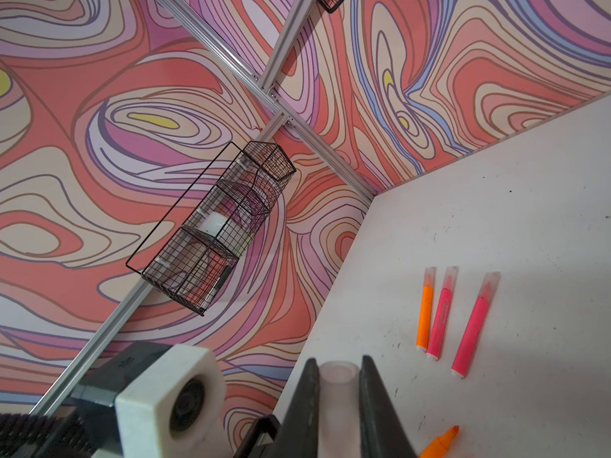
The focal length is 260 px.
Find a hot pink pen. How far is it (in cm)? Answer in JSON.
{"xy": [446, 294], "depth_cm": 40.4}
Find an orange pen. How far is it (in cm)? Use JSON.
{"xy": [423, 334], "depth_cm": 39.4}
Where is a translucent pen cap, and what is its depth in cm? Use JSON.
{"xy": [451, 271], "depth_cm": 42.7}
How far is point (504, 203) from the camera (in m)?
0.436
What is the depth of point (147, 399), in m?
0.099
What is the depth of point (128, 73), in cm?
61.8
